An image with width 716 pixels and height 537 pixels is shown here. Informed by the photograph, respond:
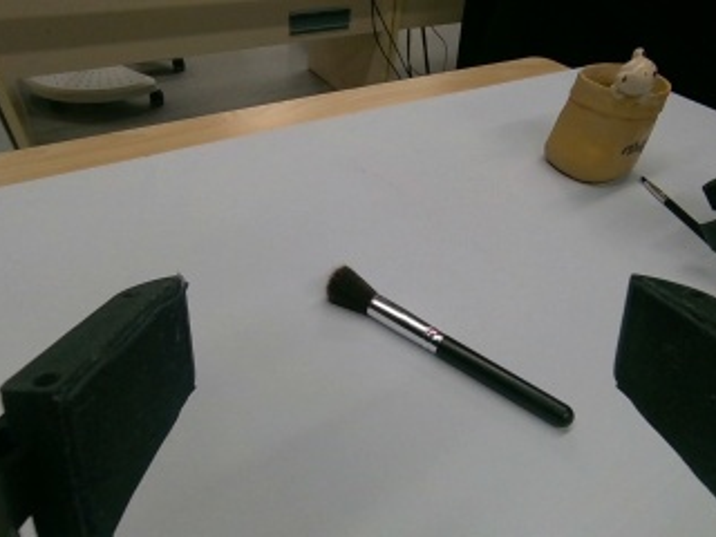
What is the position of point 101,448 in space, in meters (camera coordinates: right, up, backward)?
(-0.035, -0.025, -0.066)

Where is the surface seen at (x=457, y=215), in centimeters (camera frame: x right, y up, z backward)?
(7.5, 4.0, -36.8)

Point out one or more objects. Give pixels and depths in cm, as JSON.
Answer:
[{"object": "makeup brush", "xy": [450, 354], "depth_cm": 25.9}]

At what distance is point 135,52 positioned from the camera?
1.303 meters

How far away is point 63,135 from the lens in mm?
1603

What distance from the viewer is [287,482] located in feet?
0.692

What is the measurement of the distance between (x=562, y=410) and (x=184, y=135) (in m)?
0.408

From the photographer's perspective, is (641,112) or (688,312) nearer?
(688,312)

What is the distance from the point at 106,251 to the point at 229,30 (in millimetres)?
1296

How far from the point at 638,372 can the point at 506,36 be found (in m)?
1.418

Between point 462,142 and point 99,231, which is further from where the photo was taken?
point 462,142

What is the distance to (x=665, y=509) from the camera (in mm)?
212

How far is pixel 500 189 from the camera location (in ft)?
1.315

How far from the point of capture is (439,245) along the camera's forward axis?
340mm

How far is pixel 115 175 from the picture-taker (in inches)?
14.89

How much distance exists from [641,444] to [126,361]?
0.814ft

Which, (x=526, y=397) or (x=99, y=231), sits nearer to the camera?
(x=526, y=397)

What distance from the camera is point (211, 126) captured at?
48.6 centimetres
